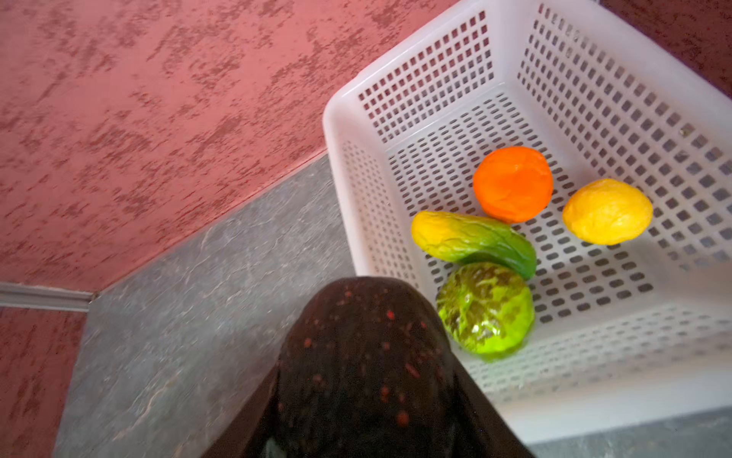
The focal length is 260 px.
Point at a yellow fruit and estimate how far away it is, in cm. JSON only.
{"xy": [608, 212], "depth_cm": 20.6}
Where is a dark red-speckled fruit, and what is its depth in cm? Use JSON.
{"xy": [367, 387], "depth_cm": 5.9}
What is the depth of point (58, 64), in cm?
28.2
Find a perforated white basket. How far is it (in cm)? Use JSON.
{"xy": [545, 77], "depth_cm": 27.4}
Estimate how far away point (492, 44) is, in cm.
30.5
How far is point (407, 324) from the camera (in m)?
0.069
